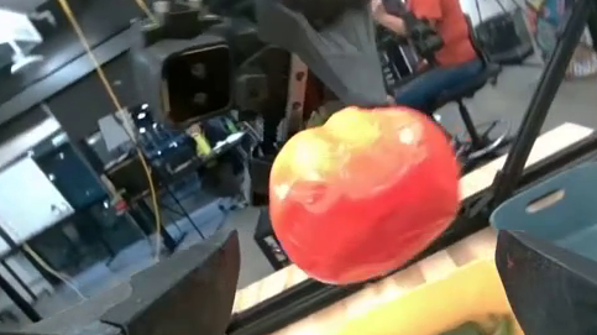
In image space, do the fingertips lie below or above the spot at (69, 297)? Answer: In the picture, the fingertips are above the spot at (69, 297).
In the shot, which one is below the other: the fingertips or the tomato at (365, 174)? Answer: The fingertips appear below the tomato at (365, 174) in the shot.
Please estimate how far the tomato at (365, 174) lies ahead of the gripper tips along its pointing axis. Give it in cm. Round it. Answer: Still 4cm.
